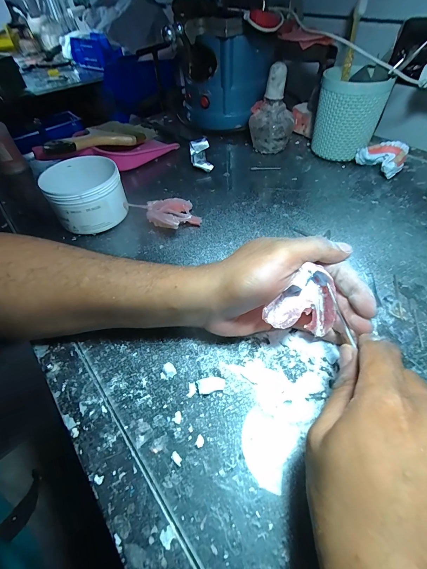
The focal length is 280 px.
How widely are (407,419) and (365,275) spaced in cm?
19.8

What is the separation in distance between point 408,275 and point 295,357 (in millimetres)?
162

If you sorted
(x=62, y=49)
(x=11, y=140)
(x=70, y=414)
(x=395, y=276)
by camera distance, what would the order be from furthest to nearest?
(x=62, y=49) > (x=11, y=140) > (x=395, y=276) > (x=70, y=414)

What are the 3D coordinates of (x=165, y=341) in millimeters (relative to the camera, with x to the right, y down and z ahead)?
(-44, 52, 250)

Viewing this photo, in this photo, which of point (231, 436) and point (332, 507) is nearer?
point (332, 507)

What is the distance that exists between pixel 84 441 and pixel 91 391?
0.036 metres

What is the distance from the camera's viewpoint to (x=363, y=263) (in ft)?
0.991

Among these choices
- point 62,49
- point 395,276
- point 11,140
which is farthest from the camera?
point 62,49

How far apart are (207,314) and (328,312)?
0.103 meters

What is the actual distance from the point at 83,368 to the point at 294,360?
18.0 cm

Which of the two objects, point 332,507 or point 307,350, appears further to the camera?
point 307,350

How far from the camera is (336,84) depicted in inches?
14.83

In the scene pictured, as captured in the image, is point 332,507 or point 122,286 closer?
point 332,507

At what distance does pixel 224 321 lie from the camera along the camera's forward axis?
0.222 meters

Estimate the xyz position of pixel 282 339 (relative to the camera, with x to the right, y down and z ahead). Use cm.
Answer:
(6.1, 4.9, 24.6)

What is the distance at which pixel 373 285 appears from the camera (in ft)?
0.920

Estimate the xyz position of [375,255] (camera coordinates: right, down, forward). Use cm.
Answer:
(18.2, -3.2, 31.0)

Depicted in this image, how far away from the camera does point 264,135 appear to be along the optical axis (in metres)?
0.459

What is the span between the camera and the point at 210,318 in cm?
21.9

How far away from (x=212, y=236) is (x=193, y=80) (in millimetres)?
365

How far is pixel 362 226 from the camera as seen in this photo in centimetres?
34.5

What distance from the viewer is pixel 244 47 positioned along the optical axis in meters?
0.441

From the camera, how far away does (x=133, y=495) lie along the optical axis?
0.181 metres
